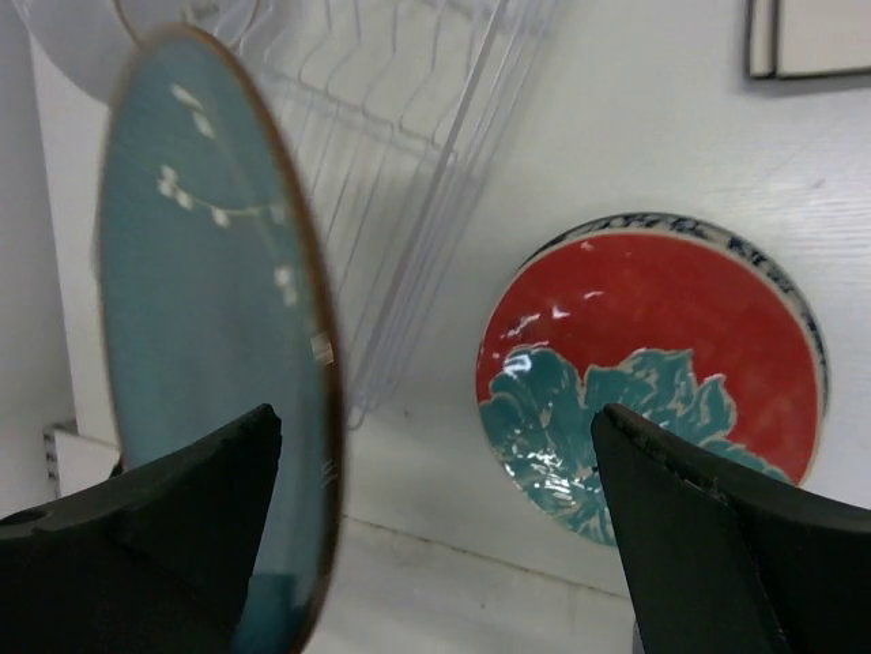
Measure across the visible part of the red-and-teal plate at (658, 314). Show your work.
True span ≈ 21.4 cm
Opposite edges: (483, 422), (811, 314)
Span in pixels = √((811 − 483)² + (422 − 314)²) = 345 px
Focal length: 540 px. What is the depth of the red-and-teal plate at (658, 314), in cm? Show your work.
Depth = focal length × true span / span in pixels = 540 × 21.4 / 345 = 33.5 cm
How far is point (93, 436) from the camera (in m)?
0.723
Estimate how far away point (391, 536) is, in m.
0.493
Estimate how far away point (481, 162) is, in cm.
40.2
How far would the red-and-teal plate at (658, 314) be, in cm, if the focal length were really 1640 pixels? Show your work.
Depth = focal length × true span / span in pixels = 1640 × 21.4 / 345 = 101.7 cm
